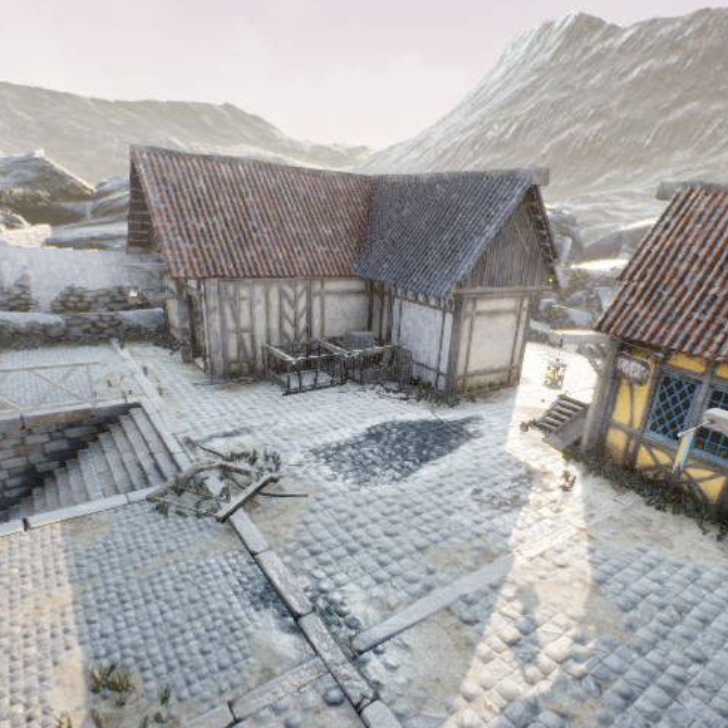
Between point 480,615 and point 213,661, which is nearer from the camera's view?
point 213,661

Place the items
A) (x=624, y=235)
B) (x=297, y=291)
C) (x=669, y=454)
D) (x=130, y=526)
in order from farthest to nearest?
(x=624, y=235), (x=297, y=291), (x=669, y=454), (x=130, y=526)

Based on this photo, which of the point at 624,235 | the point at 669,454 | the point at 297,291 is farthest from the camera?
the point at 624,235

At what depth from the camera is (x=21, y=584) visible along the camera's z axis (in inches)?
251

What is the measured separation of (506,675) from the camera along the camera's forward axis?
16.6 feet

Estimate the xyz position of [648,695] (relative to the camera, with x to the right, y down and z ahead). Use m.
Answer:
(3.20, 3.74, 4.81)

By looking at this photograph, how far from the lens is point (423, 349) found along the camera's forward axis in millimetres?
14310

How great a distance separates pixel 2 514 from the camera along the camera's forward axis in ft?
37.8

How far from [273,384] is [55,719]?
964cm

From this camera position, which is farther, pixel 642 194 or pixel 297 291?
pixel 642 194

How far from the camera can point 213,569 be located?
6.70 m

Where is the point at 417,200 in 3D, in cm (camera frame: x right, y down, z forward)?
(174, -502, 1532)

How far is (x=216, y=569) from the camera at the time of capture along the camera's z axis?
6.70 metres

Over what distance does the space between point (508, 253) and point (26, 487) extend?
44.2 ft

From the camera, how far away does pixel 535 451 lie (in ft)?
34.6

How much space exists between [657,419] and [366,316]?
9600 millimetres

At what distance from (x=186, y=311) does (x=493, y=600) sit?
1254 centimetres

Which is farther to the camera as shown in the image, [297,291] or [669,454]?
[297,291]

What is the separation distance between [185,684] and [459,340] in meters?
10.1

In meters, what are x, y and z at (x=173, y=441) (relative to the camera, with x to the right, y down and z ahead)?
(-4.02, 1.69, 10.35)

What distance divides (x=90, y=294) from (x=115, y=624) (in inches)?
573

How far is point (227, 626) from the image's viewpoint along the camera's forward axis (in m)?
5.74

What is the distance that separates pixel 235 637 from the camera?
5566 millimetres
